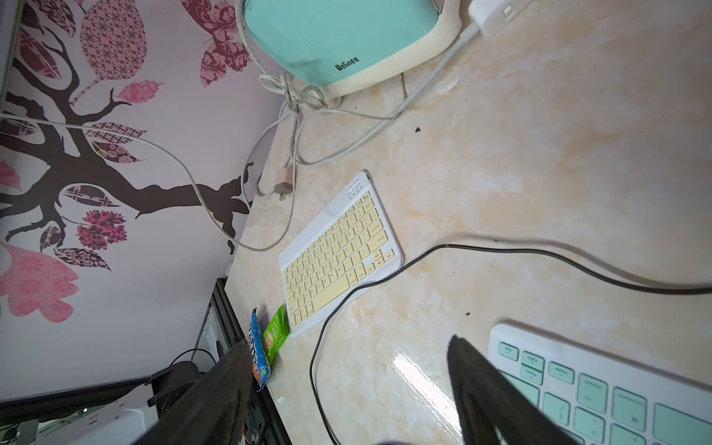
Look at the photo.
<question>Compute the displacement from the fingertips to the mint keyboard at pixel 614,404 in the end-effector frame. Use inches.</question>
<answer>6.9 to the right; 3.5 down; 1.3 forward</answer>
